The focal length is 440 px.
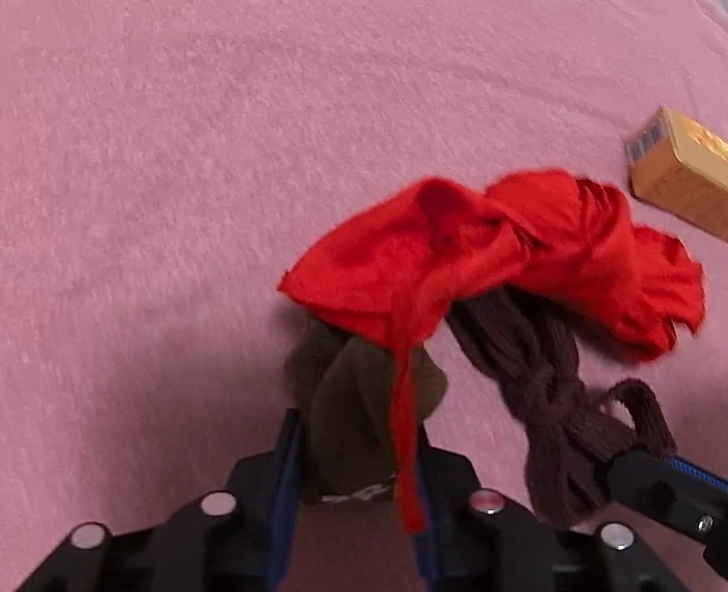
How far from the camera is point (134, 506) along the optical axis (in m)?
0.10

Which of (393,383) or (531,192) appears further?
(531,192)

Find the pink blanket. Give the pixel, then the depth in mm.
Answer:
(138,122), 121 mm

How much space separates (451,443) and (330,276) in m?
0.06

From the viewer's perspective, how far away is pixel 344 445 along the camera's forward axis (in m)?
0.09

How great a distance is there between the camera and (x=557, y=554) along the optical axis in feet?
0.20

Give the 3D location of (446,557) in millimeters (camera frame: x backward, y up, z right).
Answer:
(-62, -43, 14)

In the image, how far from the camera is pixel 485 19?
0.17 metres

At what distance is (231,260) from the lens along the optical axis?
0.383 ft

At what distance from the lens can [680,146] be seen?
0.14m

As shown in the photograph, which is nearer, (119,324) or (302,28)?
(119,324)

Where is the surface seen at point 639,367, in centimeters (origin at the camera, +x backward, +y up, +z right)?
(-14.1, -2.6, 10.5)

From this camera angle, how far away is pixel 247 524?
0.07 metres

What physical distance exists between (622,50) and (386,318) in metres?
0.24

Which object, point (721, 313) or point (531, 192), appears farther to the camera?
point (721, 313)

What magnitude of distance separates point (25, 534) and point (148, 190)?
109mm

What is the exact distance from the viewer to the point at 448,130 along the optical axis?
146 mm

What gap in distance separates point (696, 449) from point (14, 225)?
0.27 metres
